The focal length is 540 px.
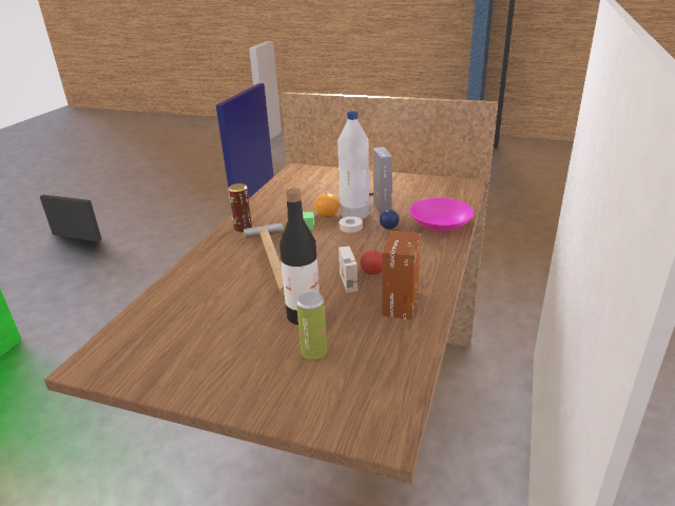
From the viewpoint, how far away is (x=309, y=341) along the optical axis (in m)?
1.043

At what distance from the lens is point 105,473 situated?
1.730 metres

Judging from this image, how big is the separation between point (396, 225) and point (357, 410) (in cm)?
68.9

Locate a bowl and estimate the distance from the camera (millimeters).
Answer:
(441, 213), 1605 millimeters

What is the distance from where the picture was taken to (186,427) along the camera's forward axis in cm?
188.5

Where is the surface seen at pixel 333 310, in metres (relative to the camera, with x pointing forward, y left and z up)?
(1.216, 0.008, -0.130)

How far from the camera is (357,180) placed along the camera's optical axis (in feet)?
5.070

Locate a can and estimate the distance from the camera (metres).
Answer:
[312,326], 1.025 metres

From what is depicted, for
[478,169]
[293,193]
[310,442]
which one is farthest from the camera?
[478,169]

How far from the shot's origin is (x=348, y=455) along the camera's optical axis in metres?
0.870

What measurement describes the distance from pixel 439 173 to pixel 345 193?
462 millimetres

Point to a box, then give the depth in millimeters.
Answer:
[348,269], 1242 millimeters

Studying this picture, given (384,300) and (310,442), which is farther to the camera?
(384,300)

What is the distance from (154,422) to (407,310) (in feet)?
3.926

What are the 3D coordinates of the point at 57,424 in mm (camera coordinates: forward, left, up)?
(1920, 1002, -613)

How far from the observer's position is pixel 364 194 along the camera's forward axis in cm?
157.7

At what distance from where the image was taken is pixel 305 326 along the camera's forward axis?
3.371 feet

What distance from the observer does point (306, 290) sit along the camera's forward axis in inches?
44.47

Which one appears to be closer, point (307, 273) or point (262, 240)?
point (307, 273)

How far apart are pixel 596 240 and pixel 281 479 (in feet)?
3.928
